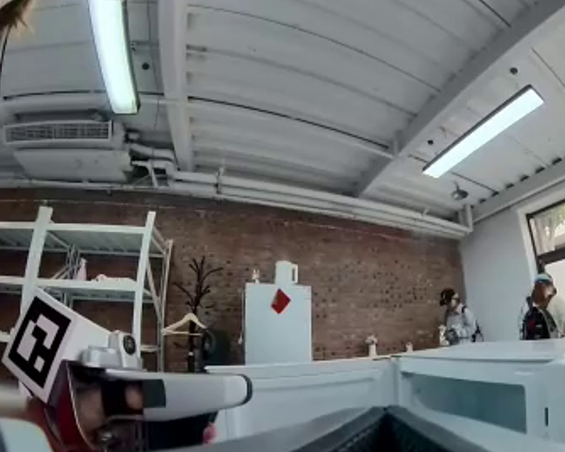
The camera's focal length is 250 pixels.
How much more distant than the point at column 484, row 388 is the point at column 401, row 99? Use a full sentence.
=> The additional distance from the camera to the point at column 401, row 99, beyond the point at column 484, row 388, is 1.45 meters.
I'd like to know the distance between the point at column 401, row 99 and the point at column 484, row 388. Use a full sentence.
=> The estimated distance from the point at column 484, row 388 to the point at column 401, row 99 is 2.06 meters.
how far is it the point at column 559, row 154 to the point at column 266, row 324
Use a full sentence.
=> Going straight from the point at column 559, row 154 to the point at column 266, row 324 covers 3.36 meters.
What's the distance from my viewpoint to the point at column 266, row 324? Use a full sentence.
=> The distance from the camera to the point at column 266, row 324 is 1.86 meters.
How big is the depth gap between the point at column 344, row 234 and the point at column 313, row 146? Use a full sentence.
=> With the point at column 313, row 146 set to zero depth, the point at column 344, row 234 sits at 0.41 meters.
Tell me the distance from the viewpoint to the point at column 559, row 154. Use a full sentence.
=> Measured from the camera, the point at column 559, row 154 is 1.67 meters away.
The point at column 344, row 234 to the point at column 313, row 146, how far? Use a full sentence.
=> The Euclidean distance from the point at column 344, row 234 to the point at column 313, row 146 measures 1.04 meters.
